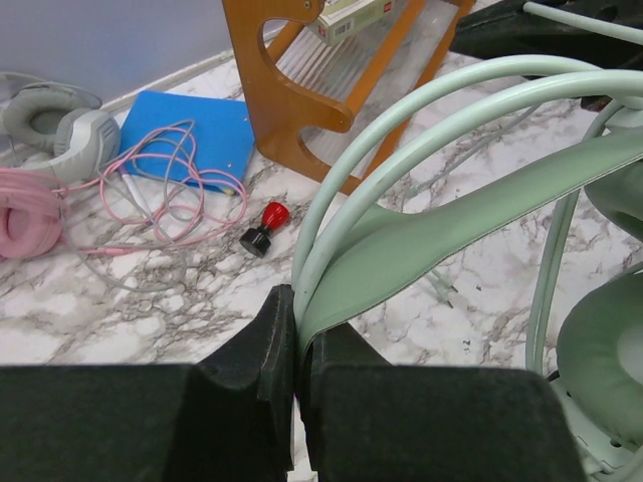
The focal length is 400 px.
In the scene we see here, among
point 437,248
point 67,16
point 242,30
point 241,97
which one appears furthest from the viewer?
point 241,97

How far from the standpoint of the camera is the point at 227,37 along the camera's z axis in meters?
0.693

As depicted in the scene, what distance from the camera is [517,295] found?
546 mm

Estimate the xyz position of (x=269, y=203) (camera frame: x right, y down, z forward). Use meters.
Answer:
(-0.079, -0.061, 0.562)

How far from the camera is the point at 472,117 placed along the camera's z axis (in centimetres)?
9.1

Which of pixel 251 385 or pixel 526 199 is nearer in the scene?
pixel 251 385

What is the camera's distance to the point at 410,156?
0.310 ft

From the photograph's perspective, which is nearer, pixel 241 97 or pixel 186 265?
pixel 186 265

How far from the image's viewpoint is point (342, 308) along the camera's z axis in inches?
3.92

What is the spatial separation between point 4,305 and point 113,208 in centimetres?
19.0

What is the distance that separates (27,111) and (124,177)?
0.156m

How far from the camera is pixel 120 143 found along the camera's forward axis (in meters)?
0.606

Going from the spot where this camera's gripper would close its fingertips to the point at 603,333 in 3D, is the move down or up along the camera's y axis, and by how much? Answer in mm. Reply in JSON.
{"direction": "down", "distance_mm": 24}

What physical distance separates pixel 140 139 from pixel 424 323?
0.518 metres

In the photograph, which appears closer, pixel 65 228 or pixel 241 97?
pixel 65 228

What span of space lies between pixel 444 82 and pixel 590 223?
60.4 cm

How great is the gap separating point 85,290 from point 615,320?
23.12 inches

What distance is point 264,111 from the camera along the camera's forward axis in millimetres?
517

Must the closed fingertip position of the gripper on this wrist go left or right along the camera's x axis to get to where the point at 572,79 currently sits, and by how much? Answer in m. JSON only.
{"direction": "right", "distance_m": 0.063}

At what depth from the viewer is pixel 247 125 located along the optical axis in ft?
2.036

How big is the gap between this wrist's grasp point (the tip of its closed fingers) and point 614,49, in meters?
0.187

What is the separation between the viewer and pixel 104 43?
58.2 cm

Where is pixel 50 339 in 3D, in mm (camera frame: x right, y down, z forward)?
(-361, 124, 513)

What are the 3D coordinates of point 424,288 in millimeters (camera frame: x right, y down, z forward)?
(139, 60, 548)

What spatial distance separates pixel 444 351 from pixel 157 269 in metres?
0.409

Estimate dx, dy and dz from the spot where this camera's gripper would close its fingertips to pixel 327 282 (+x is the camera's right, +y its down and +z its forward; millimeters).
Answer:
(7, -9, -41)

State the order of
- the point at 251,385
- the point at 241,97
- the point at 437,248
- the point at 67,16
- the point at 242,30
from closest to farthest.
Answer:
the point at 251,385 < the point at 437,248 < the point at 242,30 < the point at 67,16 < the point at 241,97
